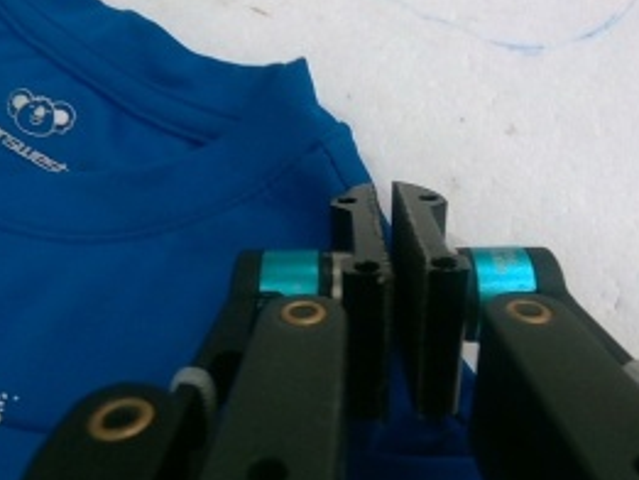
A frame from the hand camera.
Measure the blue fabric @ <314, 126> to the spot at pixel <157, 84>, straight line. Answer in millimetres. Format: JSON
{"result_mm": 49}
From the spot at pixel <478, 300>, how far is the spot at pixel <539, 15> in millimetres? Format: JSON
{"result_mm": 105}
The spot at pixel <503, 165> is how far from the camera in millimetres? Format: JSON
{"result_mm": 128}
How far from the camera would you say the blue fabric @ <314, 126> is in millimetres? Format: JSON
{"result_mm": 112}
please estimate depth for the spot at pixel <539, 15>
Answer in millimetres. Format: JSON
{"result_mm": 149}
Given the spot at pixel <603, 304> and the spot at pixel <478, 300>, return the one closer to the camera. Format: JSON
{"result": "spot at pixel <478, 300>"}
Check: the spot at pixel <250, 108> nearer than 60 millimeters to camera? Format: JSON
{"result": false}
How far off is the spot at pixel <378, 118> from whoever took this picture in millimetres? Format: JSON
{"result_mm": 135}
